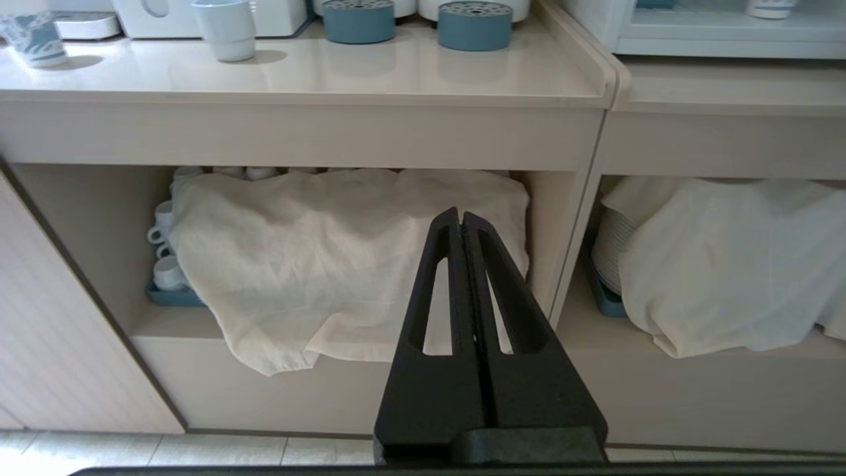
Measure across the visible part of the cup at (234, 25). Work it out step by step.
Real span ≈ 7.4 cm
Edges: (201, 34), (253, 21)
Apparent span = √((253 − 201)² + (34 − 21)²) = 54 px
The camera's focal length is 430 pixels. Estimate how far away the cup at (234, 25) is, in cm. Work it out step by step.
Depth = focal length × real span ÷ apparent span = 430 × 7.4 ÷ 54 = 58.9 cm
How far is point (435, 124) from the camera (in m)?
0.551
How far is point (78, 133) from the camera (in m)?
0.578
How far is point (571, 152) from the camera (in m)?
0.573
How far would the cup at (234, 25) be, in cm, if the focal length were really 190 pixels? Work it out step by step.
Depth = focal length × real span ÷ apparent span = 190 × 7.4 ÷ 54 = 26.0 cm
